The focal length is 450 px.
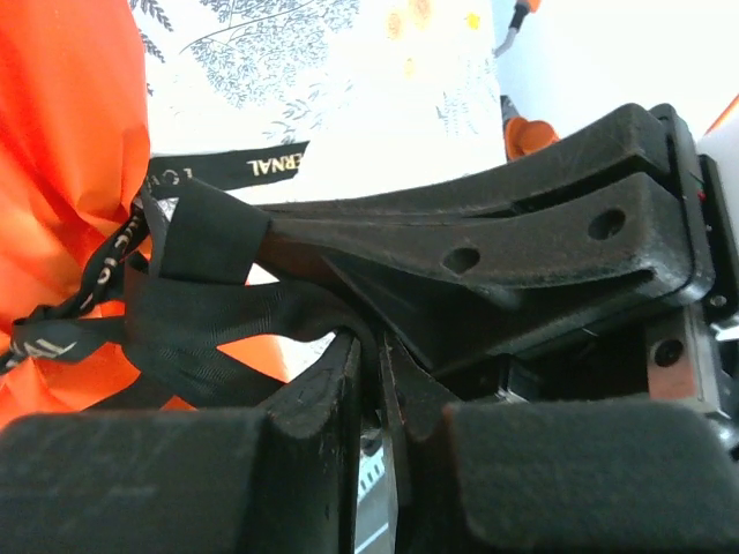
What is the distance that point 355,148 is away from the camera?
371 mm

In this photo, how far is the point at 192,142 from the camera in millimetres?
272

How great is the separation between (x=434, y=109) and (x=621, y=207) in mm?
381

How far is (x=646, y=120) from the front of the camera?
0.103 metres

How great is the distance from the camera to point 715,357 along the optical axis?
0.085 metres

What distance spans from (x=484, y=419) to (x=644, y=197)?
73 mm

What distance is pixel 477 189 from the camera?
0.122 meters

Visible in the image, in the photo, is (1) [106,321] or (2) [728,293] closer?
(2) [728,293]

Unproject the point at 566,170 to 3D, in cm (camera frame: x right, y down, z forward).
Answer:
(4.8, -2.6, 10.8)

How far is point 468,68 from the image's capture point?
466 mm

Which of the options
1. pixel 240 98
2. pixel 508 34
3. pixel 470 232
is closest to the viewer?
pixel 470 232

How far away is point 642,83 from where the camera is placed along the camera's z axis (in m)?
0.486

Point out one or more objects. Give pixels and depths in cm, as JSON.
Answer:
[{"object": "paper", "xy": [69, 173], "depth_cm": 16.8}]

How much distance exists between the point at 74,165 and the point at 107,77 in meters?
0.035

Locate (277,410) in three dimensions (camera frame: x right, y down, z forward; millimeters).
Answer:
(-15, 23, 80)

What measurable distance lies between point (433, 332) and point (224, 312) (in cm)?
6.5

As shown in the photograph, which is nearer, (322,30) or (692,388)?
(692,388)

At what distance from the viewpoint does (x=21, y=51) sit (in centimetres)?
14.7
